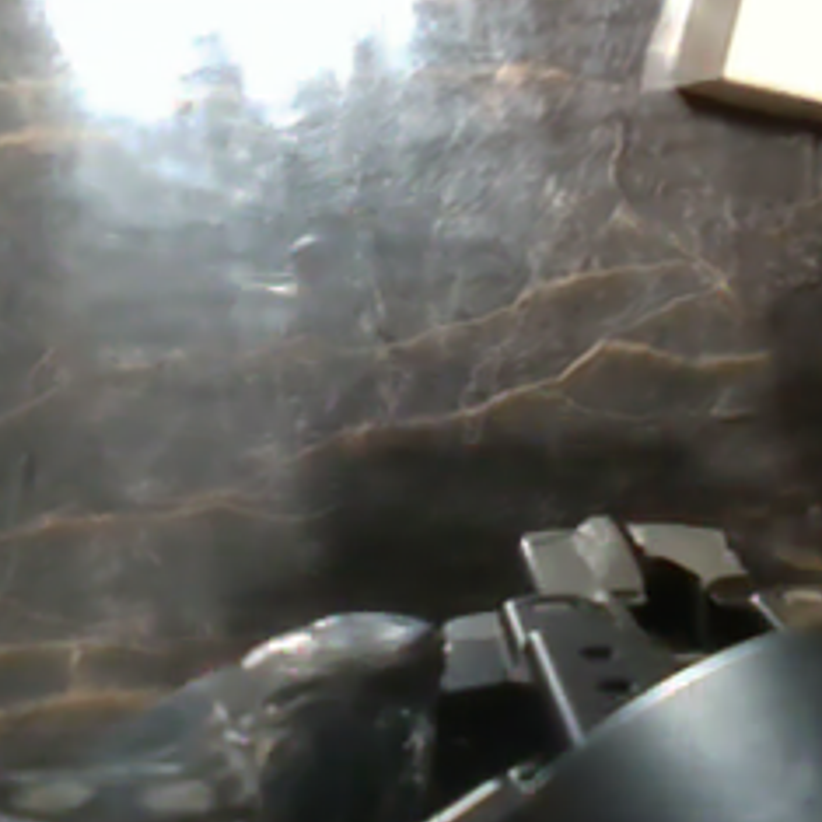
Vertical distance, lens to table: 41.7 centimetres
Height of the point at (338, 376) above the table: 0.0 centimetres
